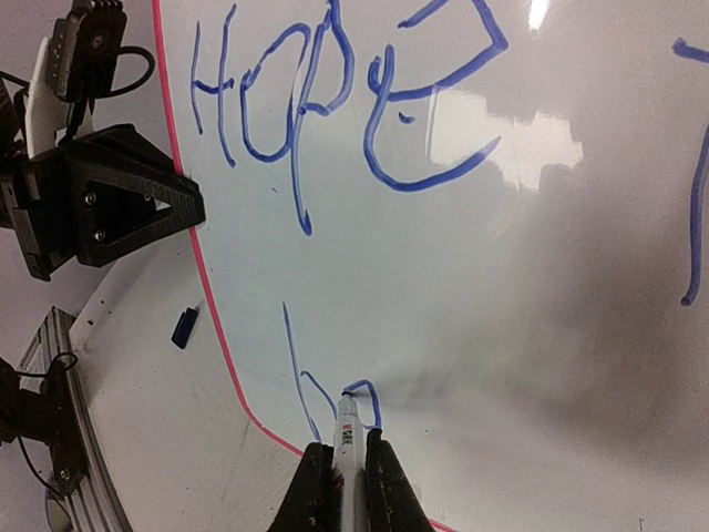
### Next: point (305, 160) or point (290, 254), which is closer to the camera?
Point (305, 160).

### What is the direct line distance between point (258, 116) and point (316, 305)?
0.073 meters.

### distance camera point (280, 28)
0.101 meters.

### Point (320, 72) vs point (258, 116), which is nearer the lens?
Point (320, 72).

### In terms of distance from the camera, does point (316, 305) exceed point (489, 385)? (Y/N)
Y.

